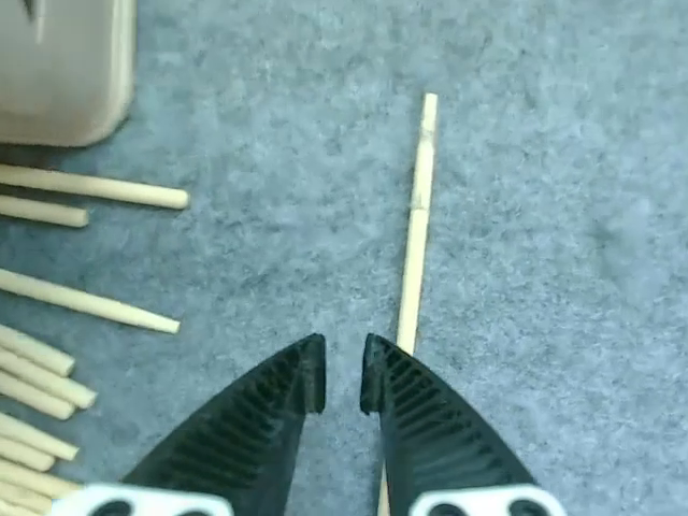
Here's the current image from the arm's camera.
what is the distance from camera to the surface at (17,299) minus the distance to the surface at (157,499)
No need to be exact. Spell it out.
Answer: Eighty-one millimetres.
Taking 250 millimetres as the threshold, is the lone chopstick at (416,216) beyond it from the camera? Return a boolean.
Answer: False
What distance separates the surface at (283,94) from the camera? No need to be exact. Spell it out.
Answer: One hundred fifty-five millimetres.
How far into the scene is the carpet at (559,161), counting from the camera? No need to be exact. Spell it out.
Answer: One hundred fifty-seven millimetres.
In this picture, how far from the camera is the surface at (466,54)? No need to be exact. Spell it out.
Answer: One hundred fifty-six millimetres.
